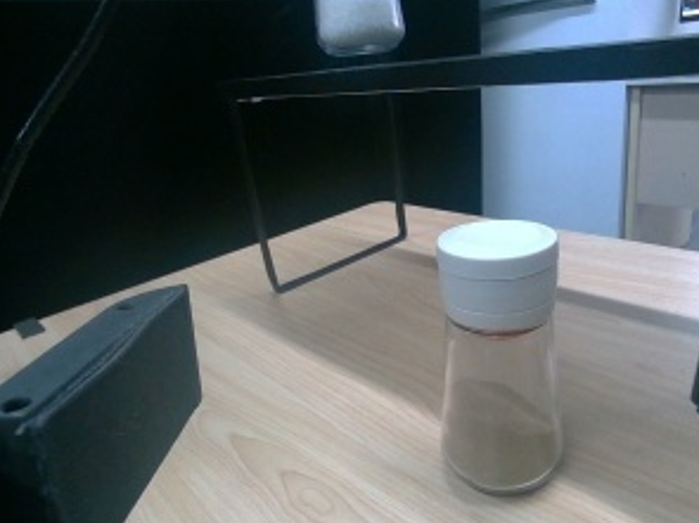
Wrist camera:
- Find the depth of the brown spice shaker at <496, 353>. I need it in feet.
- 0.9 ft
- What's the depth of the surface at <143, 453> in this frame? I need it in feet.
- 0.3 ft
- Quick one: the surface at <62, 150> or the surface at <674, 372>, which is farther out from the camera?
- the surface at <62, 150>
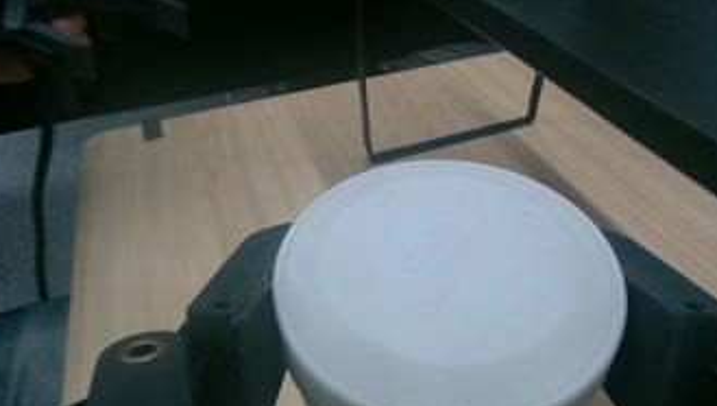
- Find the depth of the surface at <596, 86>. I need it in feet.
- 0.8 ft
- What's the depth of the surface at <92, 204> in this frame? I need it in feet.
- 1.9 ft
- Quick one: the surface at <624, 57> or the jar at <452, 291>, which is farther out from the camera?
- the surface at <624, 57>
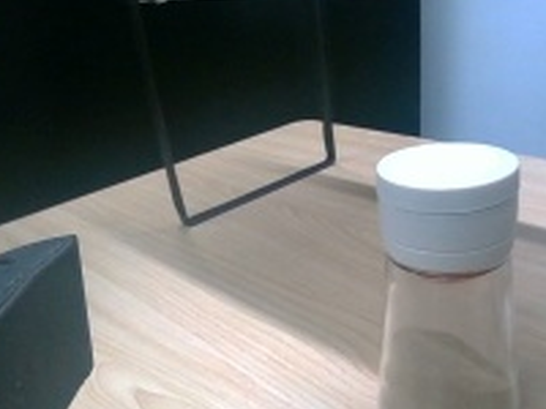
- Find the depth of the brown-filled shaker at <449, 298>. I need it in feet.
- 0.9 ft
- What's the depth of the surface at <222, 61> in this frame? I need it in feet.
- 5.4 ft
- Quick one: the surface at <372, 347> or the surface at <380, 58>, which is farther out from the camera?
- the surface at <380, 58>
